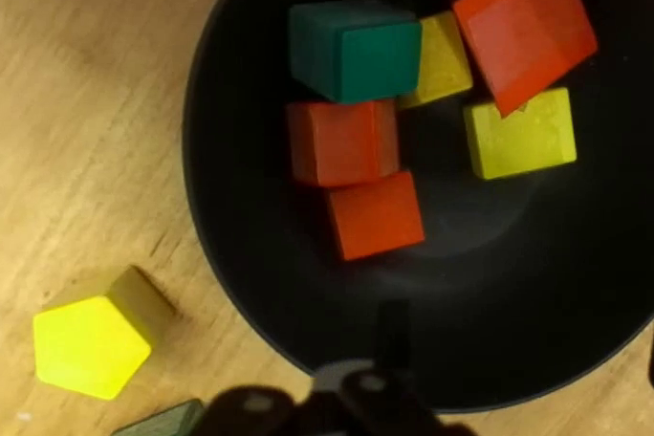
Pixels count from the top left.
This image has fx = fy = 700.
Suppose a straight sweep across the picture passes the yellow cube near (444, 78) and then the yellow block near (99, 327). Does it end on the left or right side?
left
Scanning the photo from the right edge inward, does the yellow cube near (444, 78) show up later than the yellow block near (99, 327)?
no
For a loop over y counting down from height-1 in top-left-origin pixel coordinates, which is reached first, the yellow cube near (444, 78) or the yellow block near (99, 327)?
the yellow block
